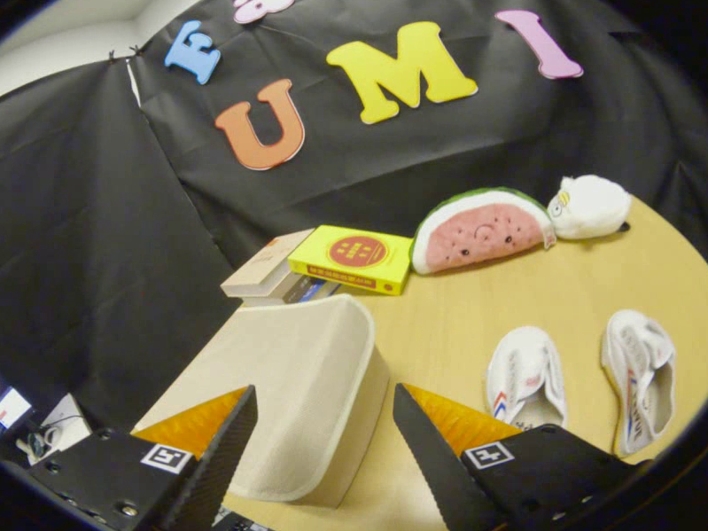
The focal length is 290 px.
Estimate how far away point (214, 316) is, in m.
1.06
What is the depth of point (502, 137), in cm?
60.6
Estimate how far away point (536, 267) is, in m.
0.45
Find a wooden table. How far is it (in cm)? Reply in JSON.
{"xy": [554, 292], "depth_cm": 37.1}
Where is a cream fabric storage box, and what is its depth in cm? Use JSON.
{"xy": [297, 394], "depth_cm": 22.5}
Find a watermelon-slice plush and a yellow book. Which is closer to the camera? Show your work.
Watermelon-slice plush: at (478, 231), depth: about 49.1 cm
Yellow book: at (352, 259), depth: about 61.9 cm
Comparison: 49.1 < 61.9
Closer: watermelon-slice plush
